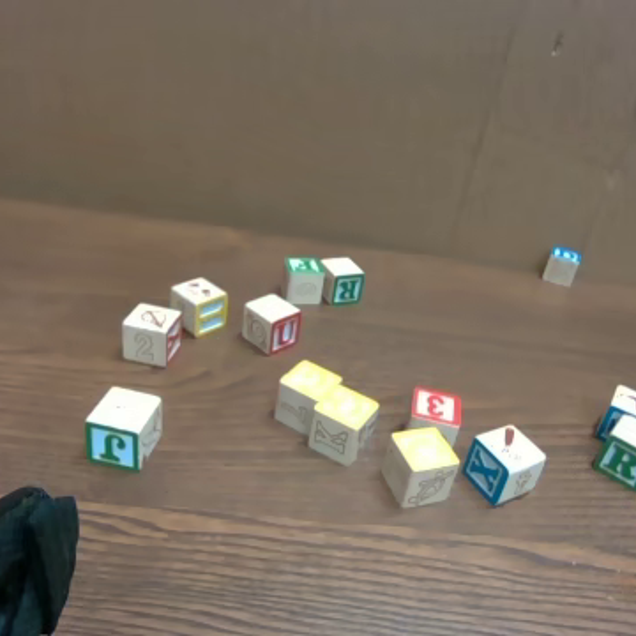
How far must I translate sideways so my jaws align with the scattered cubes at (347,424) in inches?
Answer: Should be 0.2 inches right.
After a 3 inches push forward along its pointing axis, is the end effector still shy of the scattered cubes at (347,424)? Reply YES or NO.
Answer: YES
